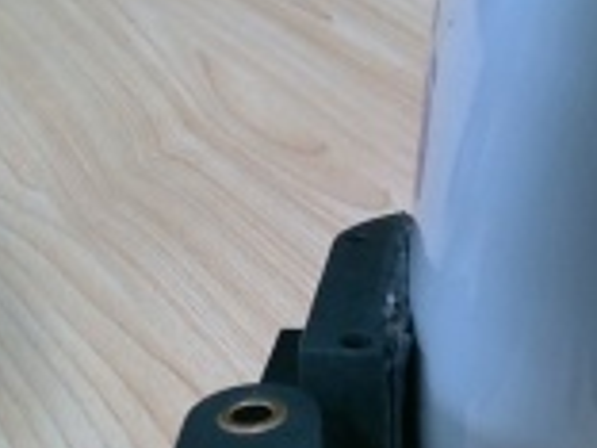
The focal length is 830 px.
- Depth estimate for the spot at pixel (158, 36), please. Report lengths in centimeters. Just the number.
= 41.3
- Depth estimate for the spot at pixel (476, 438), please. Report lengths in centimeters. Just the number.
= 7.3
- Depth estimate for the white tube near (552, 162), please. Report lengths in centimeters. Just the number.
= 6.3
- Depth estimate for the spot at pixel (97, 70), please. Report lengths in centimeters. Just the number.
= 40.3
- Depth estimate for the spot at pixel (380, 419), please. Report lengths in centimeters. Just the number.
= 7.5
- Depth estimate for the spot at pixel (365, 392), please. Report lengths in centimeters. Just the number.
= 7.5
